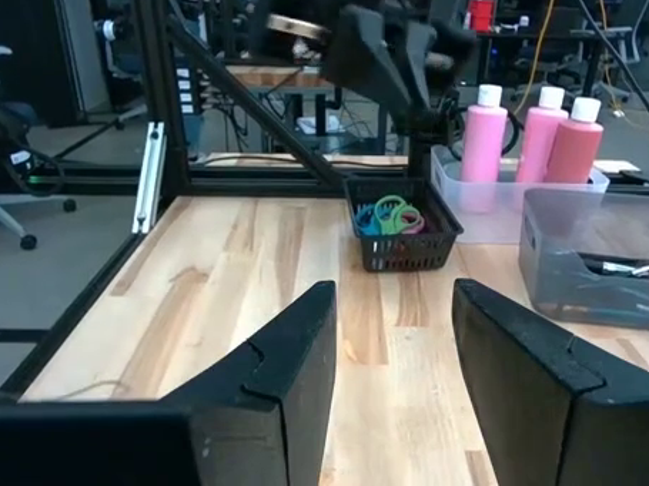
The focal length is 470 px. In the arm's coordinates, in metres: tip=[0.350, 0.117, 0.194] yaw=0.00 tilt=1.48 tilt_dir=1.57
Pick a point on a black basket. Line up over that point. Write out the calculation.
Black basket: pixel (395, 252)
Where the gripper would land: below the picture
Gap right in the picture ≈ 0.023 m
Gap up in the picture ≈ 0.336 m
Picture right, in the arm's axes = (cos(yaw), sin(yaw)) = (cos(0.00), sin(0.00)) = (1.000, 0.000)
Picture up, in the arm's axes = (-sin(yaw), cos(yaw)) = (0.000, 1.000)
Move = gap right × picture right + gap up × picture up = 0.023 × (1.000, 0.000) + 0.336 × (0.000, 1.000) = (0.023, 0.336) m
Goal = tip + move = (0.350, 0.117) + (0.023, 0.336) = (0.373, 0.453) m
Length of the move = √(0.023² + 0.336²) = 0.337 m
Lined up before the move (within 0.02 m)? 0.337 ≥ 0.02, so no
